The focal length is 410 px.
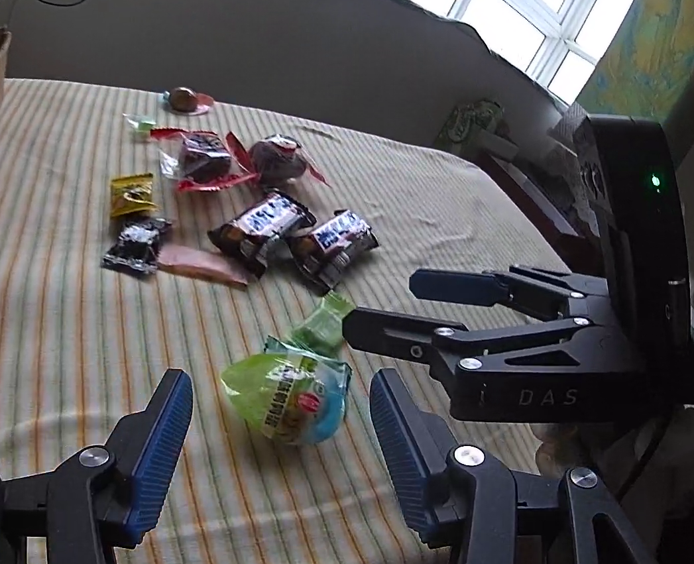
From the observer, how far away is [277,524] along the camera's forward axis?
134mm

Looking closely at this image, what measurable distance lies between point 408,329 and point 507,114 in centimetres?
112.8

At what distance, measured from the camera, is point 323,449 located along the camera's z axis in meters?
0.168

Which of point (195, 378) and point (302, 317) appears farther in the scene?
point (302, 317)

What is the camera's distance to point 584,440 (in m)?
0.146

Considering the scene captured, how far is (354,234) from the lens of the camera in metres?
0.266

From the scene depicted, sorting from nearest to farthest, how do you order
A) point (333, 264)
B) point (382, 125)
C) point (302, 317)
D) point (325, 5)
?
point (302, 317), point (333, 264), point (325, 5), point (382, 125)

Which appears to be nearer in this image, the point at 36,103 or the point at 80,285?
the point at 80,285

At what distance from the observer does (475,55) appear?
0.879m

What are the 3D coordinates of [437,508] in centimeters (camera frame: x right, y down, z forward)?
(2.0, 4.5, 7.2)

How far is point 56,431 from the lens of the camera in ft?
0.370

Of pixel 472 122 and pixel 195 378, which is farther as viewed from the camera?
pixel 472 122

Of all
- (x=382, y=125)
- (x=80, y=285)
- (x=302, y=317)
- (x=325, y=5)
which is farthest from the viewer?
(x=382, y=125)

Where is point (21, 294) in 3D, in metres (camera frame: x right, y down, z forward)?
(-0.142, 0.007, 0.137)

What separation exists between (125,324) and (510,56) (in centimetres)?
232.5

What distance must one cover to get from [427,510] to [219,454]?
0.325 feet

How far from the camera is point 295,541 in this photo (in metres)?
0.132

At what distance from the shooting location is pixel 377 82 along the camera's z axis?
0.849m

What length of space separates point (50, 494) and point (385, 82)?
3.131 ft

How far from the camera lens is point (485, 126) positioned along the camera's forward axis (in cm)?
96.2

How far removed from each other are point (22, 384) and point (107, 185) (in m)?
0.145

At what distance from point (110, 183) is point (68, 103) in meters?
0.121

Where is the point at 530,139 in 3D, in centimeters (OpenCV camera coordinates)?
(61.1, -44.8, 117.3)
